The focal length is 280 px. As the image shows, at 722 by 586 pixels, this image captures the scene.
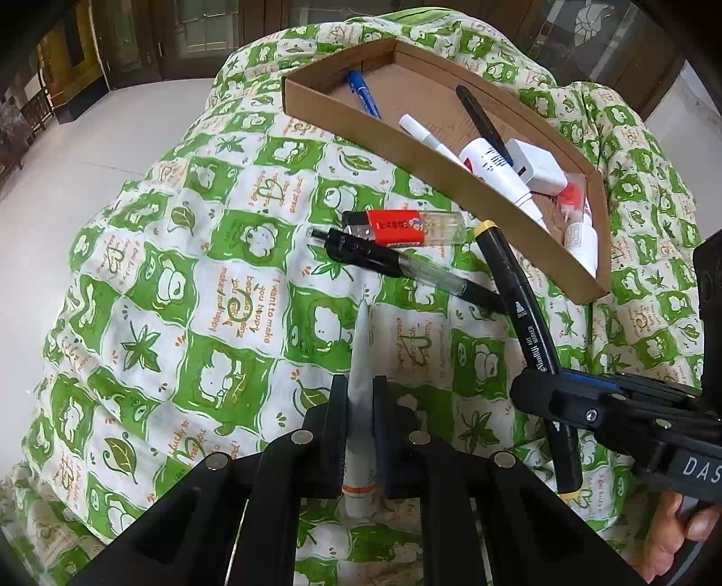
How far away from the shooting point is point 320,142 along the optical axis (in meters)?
0.174

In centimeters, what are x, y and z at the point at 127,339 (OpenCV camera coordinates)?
(-11.7, 1.5, 10.5)

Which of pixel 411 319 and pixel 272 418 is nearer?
pixel 272 418

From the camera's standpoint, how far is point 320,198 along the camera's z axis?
0.157 m

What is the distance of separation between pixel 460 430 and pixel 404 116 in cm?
23.1

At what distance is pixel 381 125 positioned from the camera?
15.1cm

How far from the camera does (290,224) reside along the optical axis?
0.148 meters

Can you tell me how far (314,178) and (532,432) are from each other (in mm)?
214

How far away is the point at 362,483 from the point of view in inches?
3.78

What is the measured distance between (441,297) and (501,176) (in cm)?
10.7

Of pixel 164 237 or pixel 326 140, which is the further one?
pixel 326 140

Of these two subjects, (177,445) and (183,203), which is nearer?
(177,445)

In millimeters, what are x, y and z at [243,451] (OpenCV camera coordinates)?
(-51, 63, 105)

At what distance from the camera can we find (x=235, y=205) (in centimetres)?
14.3

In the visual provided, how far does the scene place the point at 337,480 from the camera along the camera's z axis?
0.065 m

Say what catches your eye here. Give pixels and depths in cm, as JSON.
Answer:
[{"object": "cardboard tray", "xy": [433, 176], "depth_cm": 17.0}, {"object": "black pen", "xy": [397, 262], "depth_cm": 14.8}, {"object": "red lighter", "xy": [402, 226], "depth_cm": 15.8}, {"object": "thin white tube", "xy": [361, 356], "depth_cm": 11.3}, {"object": "green-patterned cloth", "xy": [181, 271], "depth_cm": 12.2}]

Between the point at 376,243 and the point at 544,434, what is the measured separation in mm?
166

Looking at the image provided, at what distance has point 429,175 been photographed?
171 millimetres
